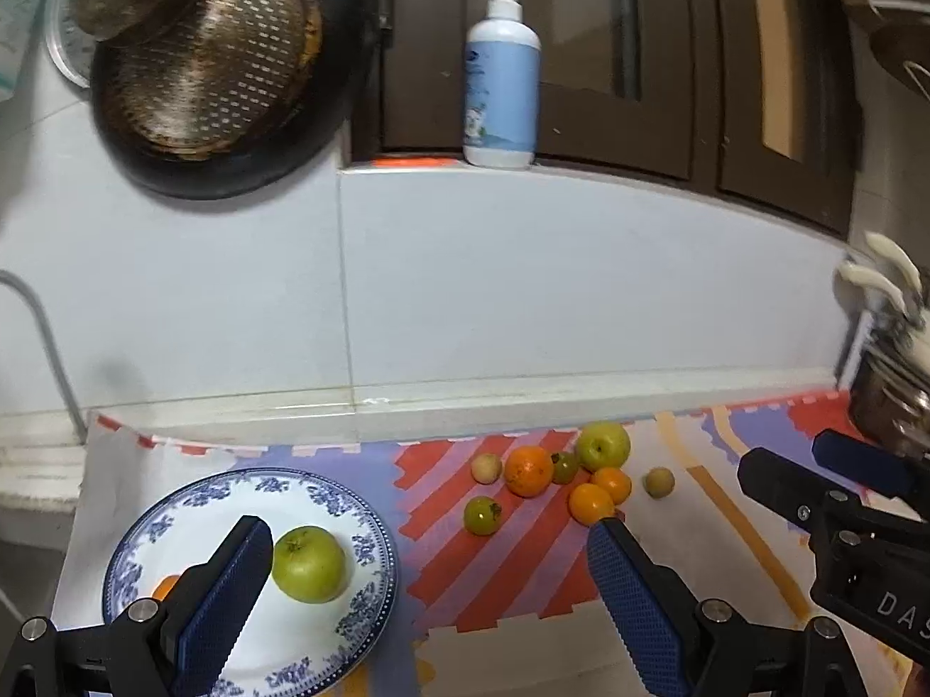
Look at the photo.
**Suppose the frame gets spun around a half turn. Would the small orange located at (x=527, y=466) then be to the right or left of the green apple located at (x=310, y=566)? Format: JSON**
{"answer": "left"}

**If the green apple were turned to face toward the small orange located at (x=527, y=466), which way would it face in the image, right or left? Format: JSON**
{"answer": "right"}

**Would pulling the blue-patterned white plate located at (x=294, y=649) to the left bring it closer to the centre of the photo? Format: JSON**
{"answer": "no"}

